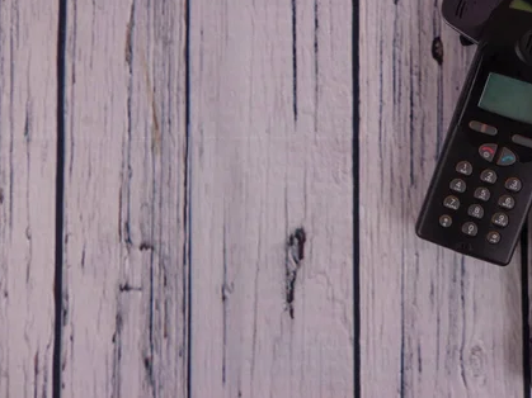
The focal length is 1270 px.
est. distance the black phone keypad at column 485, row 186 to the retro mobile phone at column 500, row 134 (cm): 2.9
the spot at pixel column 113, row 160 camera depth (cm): 72.3
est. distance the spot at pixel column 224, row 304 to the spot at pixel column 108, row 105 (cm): 13.1
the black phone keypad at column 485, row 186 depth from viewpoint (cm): 68.2
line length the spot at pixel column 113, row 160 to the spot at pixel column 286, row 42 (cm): 11.9
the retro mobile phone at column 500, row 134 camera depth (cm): 68.0
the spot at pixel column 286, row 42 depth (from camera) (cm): 72.3
